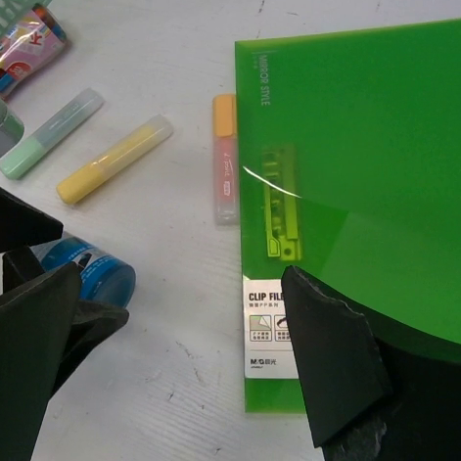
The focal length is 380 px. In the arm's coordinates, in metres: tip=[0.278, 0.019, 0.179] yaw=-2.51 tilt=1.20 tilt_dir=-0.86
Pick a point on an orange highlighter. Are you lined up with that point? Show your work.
Orange highlighter: pixel (225, 108)
Going straight down, the gripper lands at: (228, 314)
Gap right in the picture ≈ 0.003 m
Gap up in the picture ≈ 0.173 m
Picture right, in the arm's axes = (cos(yaw), sin(yaw)) = (cos(-2.51), sin(-2.51)) = (-0.807, -0.590)
Picture up, in the arm's axes = (-sin(yaw), cos(yaw)) = (0.590, -0.807)
Move = gap right * picture right + gap up * picture up = 0.003 * (-0.807, -0.590) + 0.173 * (0.590, -0.807) = (0.100, -0.141) m
Target = tip + move = (0.278, 0.019) + (0.100, -0.141) = (0.378, -0.122) m
Distance to move = sqrt(0.100^2 + (-0.141)^2) = 0.173 m
Lined up (within 0.02 m)? 0.173 >= 0.02, so no
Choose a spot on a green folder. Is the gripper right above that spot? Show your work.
Green folder: pixel (375, 128)
Going straight down, the gripper lands at: (228, 314)
Gap right in the picture ≈ 0.124 m
Gap up in the picture ≈ 0.146 m
Picture right, in the arm's axes = (cos(yaw), sin(yaw)) = (cos(-2.51), sin(-2.51)) = (-0.807, -0.590)
Picture up, in the arm's axes = (-sin(yaw), cos(yaw)) = (0.590, -0.807)
Move = gap right * picture right + gap up * picture up = 0.124 * (-0.807, -0.590) + 0.146 * (0.590, -0.807) = (-0.014, -0.191) m
Target = tip + move = (0.278, 0.019) + (-0.014, -0.191) = (0.264, -0.172) m
Distance to move = sqrt((-0.014)^2 + (-0.191)^2) = 0.192 m
Lined up (within 0.02 m)? 0.192 >= 0.02, so no
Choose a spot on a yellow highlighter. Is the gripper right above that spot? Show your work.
Yellow highlighter: pixel (72, 189)
Going straight down, the gripper lands at: (228, 314)
Gap right in the picture ≈ -0.135 m
Gap up in the picture ≈ 0.108 m
Picture right, in the arm's axes = (cos(yaw), sin(yaw)) = (cos(-2.51), sin(-2.51)) = (-0.807, -0.590)
Picture up, in the arm's axes = (-sin(yaw), cos(yaw)) = (0.590, -0.807)
Move = gap right * picture right + gap up * picture up = -0.135 * (-0.807, -0.590) + 0.108 * (0.590, -0.807) = (0.173, -0.008) m
Target = tip + move = (0.278, 0.019) + (0.173, -0.008) = (0.451, 0.011) m
Distance to move = sqrt(0.173^2 + (-0.008)^2) = 0.173 m
Lined up (within 0.02 m)? 0.173 >= 0.02, so no
